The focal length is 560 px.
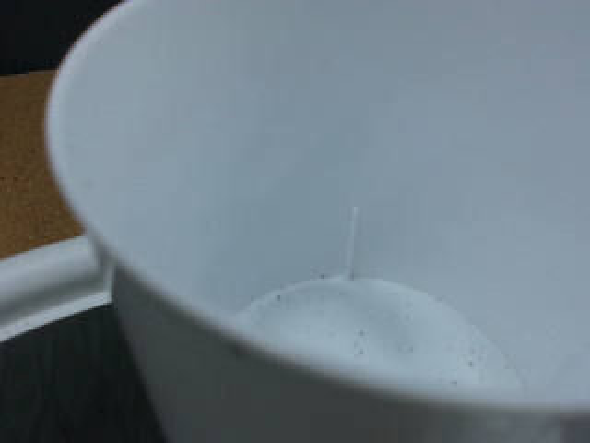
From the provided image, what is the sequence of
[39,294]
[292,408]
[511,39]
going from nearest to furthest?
[292,408] → [511,39] → [39,294]

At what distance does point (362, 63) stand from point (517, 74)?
0.024 meters

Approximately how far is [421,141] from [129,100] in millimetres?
53

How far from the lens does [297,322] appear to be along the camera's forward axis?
118 mm

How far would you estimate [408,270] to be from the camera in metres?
0.121

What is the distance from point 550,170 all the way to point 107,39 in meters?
0.070

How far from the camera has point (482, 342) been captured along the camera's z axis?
11.4 centimetres

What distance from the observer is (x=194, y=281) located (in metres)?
0.099

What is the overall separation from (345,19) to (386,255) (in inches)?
2.05

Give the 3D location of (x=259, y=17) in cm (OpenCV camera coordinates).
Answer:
(-0.6, -2.9, 8.1)

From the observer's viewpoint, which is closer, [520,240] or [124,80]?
[124,80]

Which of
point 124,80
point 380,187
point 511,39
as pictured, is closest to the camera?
point 124,80

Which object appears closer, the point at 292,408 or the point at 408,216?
the point at 292,408

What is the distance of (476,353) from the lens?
11.3cm

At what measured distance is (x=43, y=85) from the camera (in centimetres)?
58.1

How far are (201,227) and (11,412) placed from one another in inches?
2.34

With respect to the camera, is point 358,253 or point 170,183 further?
point 358,253

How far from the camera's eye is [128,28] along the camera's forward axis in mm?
65

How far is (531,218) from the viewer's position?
98 millimetres

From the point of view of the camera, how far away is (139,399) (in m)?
0.118

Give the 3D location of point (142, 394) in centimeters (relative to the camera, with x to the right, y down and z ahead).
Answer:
(-3.4, 3.6, 11.9)

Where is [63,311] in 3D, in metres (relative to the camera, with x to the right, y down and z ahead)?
(-0.056, 0.021, 0.132)
